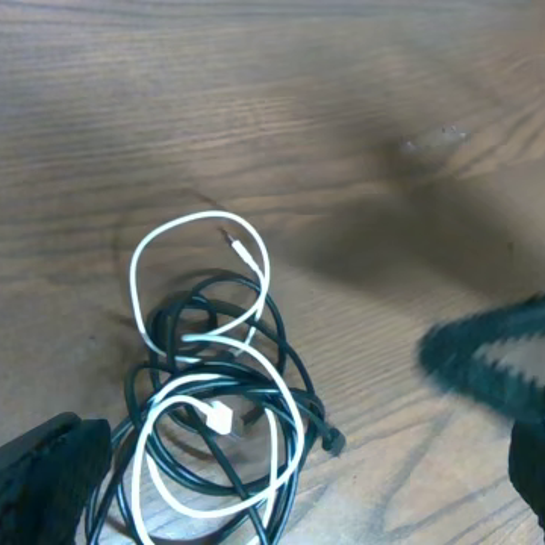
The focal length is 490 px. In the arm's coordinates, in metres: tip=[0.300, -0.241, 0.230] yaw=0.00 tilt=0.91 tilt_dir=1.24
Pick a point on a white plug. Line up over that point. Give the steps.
White plug: pixel (220, 415)
Spot straight below the gripper: (164, 461)
Gap right in the image ≈ 0.030 m
Gap up in the image ≈ 0.028 m
Image right, in the arm's axes = (cos(yaw), sin(yaw)) = (cos(0.00), sin(0.00)) = (1.000, 0.000)
Image up, in the arm's axes = (-sin(yaw), cos(yaw)) = (0.000, 1.000)
Move = gap right · image right + gap up · image up = 0.030 · (1.000, 0.000) + 0.028 · (0.000, 1.000) = (0.030, 0.028) m
New position = tip + move = (0.300, -0.241) + (0.030, 0.028) = (0.330, -0.213) m
Length of the move = √(0.030² + 0.028²) = 0.041 m
Lined up before moving (within 0.02 m)? 0.041 ≥ 0.02, so no
